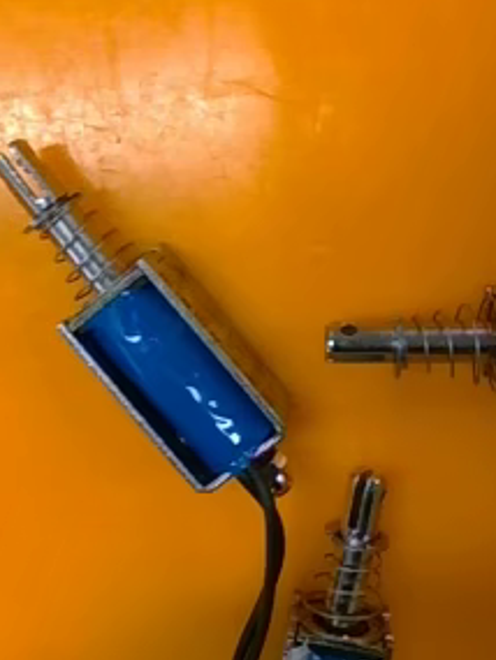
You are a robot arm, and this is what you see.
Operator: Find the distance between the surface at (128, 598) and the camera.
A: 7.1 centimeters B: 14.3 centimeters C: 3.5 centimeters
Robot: B
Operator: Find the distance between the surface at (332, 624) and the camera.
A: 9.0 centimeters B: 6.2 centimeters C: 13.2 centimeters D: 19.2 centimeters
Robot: C
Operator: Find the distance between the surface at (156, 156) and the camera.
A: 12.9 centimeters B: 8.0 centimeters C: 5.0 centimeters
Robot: A
